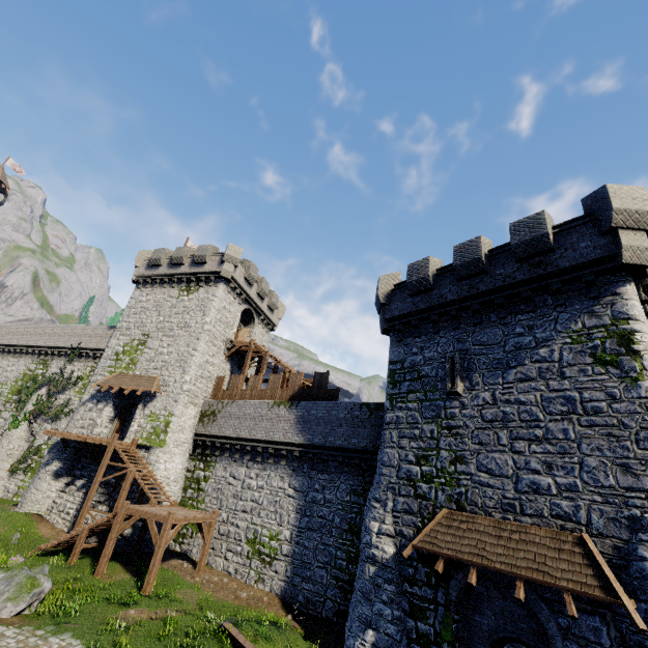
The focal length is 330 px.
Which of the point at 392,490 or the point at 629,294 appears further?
the point at 392,490

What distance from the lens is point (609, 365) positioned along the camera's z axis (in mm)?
10495

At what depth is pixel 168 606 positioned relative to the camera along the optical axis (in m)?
14.6

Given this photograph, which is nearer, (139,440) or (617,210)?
(617,210)

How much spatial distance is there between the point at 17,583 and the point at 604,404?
21.8 m

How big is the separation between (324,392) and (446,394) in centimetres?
908

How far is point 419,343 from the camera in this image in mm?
16218

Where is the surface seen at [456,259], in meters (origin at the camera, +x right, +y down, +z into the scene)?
(6.15, -2.97, 15.36)

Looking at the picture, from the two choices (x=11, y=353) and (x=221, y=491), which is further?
(x=11, y=353)

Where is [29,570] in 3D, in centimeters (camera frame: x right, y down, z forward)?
(-1194, 1001, 1350)

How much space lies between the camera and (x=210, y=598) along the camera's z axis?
1622 cm

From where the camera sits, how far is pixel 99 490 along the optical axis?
73.0 feet

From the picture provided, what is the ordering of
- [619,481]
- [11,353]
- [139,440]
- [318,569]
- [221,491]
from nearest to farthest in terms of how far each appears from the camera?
[619,481], [318,569], [221,491], [139,440], [11,353]

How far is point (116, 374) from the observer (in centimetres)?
2677

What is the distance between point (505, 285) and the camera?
1362 cm

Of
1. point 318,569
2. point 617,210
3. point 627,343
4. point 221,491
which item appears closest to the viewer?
point 627,343

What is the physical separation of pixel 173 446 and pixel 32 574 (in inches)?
387

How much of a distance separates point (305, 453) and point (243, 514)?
17.8 ft

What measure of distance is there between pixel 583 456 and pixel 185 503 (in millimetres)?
23431

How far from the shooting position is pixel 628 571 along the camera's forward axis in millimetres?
8478

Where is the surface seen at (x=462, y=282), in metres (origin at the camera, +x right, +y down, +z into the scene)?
(6.38, -1.90, 15.23)

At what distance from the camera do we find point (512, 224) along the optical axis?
14.0 meters

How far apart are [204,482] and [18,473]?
63.3 feet
